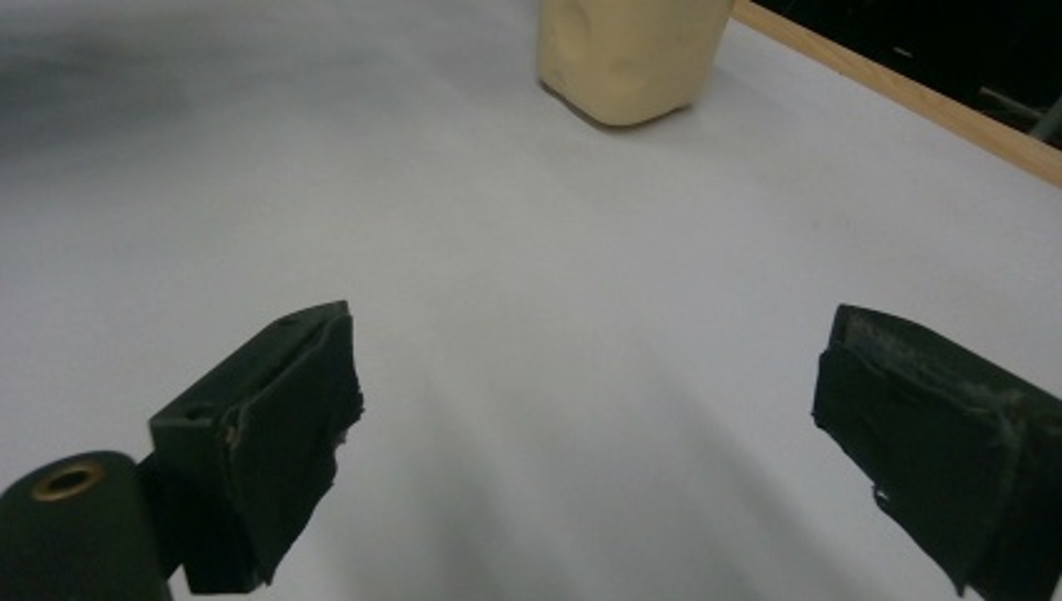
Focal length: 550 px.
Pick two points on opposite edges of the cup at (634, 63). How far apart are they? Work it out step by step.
Actual span ≈ 9.8 cm
Edges: (537, 63), (712, 63)
Apparent span = 712 − 537 = 175 px
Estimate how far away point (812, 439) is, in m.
0.190
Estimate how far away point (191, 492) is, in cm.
6.1
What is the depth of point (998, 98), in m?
1.385
